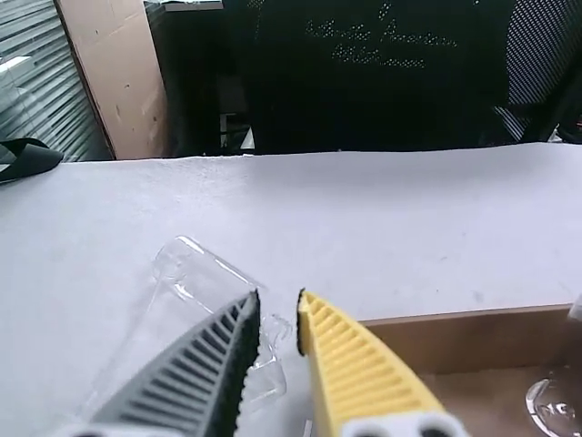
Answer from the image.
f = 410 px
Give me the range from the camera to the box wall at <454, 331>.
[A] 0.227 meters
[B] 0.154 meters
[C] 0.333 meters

[A]

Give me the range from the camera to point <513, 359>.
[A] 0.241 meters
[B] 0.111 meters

[A]

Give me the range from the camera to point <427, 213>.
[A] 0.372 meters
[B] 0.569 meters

[A]

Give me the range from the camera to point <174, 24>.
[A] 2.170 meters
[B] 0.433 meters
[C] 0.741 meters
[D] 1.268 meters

[D]

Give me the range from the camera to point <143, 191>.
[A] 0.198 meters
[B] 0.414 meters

[B]

